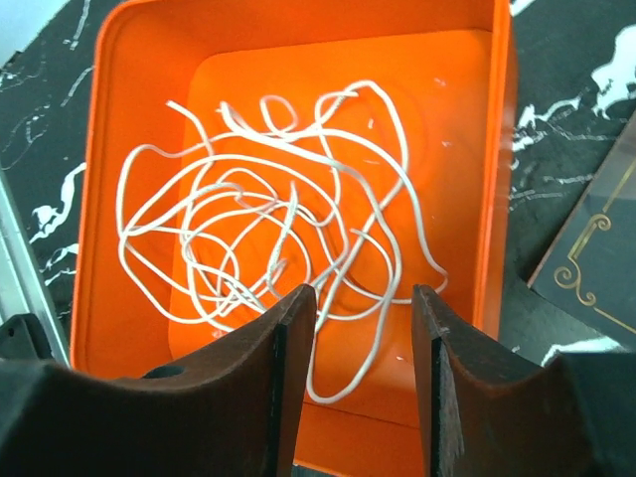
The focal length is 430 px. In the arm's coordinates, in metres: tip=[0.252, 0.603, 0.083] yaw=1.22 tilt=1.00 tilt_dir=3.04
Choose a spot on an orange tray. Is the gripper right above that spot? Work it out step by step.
Orange tray: pixel (199, 54)
Where the gripper would land: (407, 289)
Offset right in the image ≈ -0.116 m
Offset up in the image ≈ 0.131 m
Image right, in the arm's axes = (cos(yaw), sin(yaw)) = (cos(1.22), sin(1.22)) = (0.344, 0.939)
Image up, in the arm's axes = (-sin(yaw), cos(yaw)) = (-0.939, 0.344)
Move = offset right × image right + offset up × image up = -0.116 × (0.344, 0.939) + 0.131 × (-0.939, 0.344) = (-0.163, -0.064) m
Goal = tip + move = (0.252, 0.603) + (-0.163, -0.064) = (0.089, 0.539) m
Length of the move = √((-0.163)² + (-0.064)²) = 0.175 m
Lined up (within 0.02 m)? 0.175 ≥ 0.02, so no
